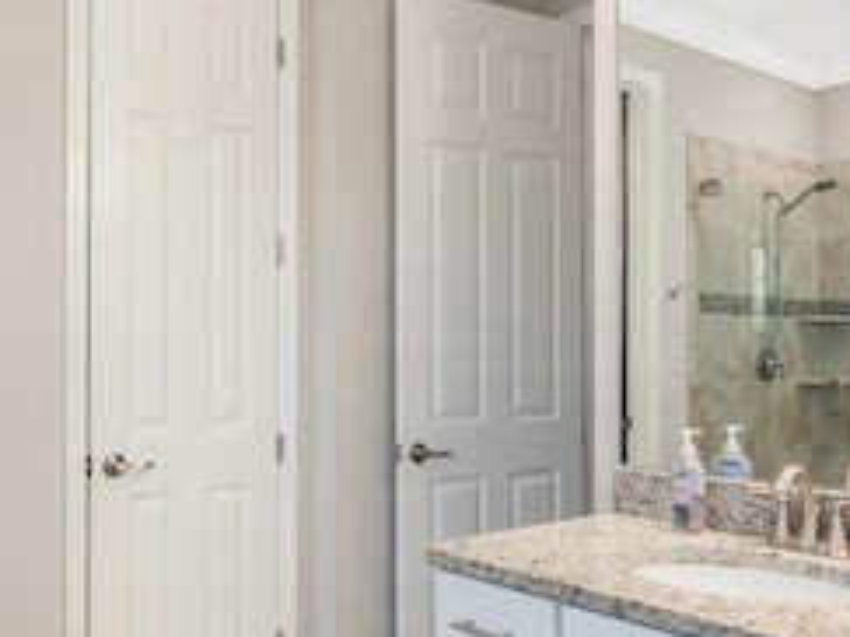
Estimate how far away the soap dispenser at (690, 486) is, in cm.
189.9
